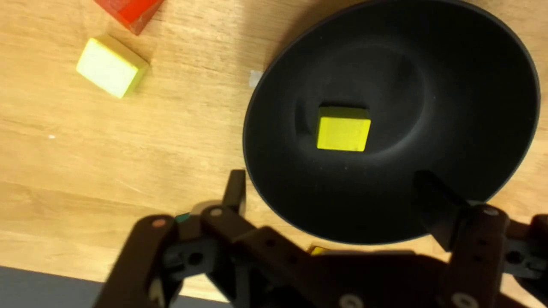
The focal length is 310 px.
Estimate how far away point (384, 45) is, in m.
0.214
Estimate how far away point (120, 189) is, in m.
0.311
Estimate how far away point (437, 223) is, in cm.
13.7
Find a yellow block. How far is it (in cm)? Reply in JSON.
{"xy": [111, 65], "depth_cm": 21.0}
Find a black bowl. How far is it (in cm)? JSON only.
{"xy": [419, 60], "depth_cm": 21.7}
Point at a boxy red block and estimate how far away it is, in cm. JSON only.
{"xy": [132, 12], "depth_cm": 18.6}
